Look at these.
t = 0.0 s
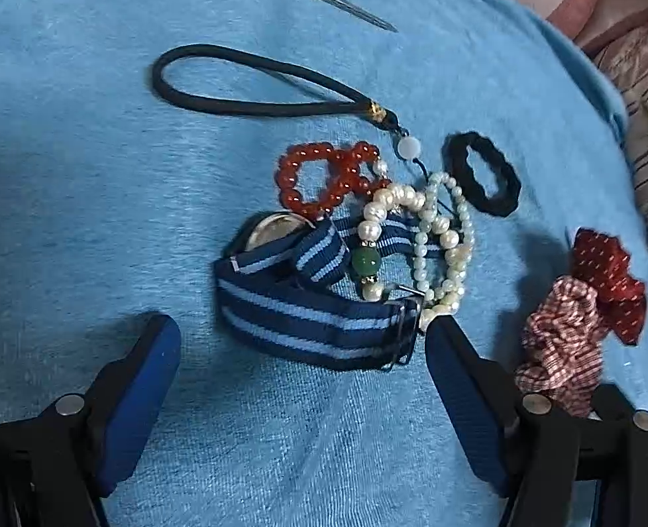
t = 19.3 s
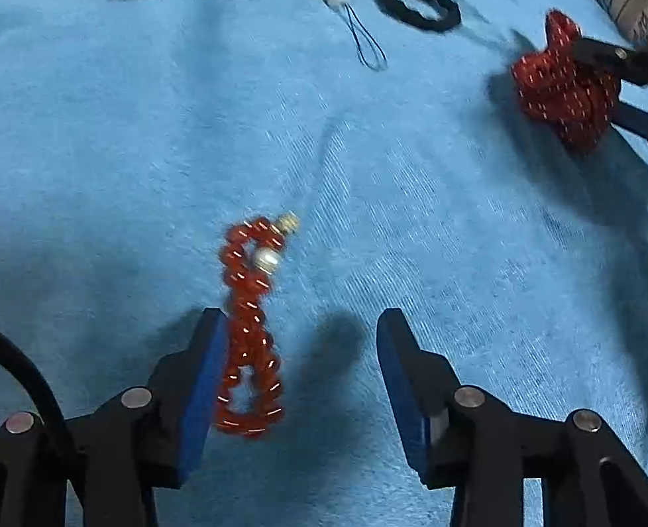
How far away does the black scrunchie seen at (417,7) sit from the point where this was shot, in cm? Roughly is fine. 23
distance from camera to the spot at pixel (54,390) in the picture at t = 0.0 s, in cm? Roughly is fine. 10
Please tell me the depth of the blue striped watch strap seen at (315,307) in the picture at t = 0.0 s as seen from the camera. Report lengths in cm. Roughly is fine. 11
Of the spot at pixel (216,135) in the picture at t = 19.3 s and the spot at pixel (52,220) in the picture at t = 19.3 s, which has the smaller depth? spot at pixel (52,220) in the picture at t = 19.3 s
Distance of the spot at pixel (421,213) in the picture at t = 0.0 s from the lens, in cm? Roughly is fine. 19
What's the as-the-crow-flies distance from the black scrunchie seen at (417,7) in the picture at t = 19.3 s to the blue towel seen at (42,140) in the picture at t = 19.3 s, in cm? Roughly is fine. 24
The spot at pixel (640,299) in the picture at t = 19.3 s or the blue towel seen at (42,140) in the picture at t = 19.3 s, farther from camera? spot at pixel (640,299) in the picture at t = 19.3 s
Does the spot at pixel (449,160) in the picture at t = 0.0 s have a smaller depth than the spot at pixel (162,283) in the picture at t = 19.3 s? No.
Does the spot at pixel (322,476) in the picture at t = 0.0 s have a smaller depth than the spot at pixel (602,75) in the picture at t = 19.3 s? Yes.
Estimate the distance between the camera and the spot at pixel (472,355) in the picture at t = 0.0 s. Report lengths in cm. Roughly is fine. 9
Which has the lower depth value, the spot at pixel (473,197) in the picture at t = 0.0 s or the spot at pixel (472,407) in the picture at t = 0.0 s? spot at pixel (472,407) in the picture at t = 0.0 s
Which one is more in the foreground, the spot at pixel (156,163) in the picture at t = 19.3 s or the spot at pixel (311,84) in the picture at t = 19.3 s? spot at pixel (156,163) in the picture at t = 19.3 s
